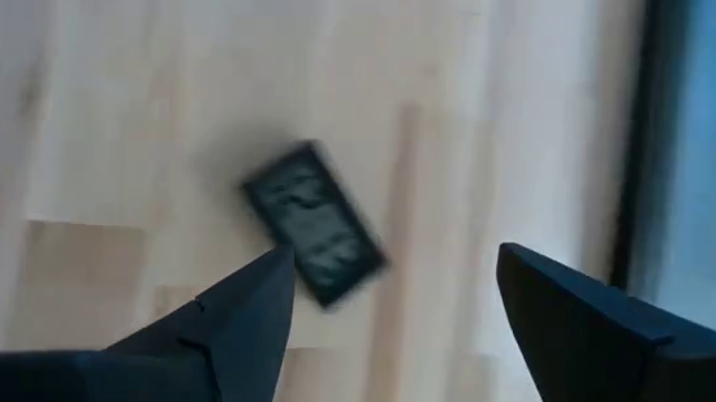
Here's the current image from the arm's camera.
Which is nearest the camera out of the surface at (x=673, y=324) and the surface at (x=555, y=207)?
The nearer one is the surface at (x=673, y=324).

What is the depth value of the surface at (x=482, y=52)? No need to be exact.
Somewhere near 20 cm.

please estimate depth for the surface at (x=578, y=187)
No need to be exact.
Approximately 23 cm.

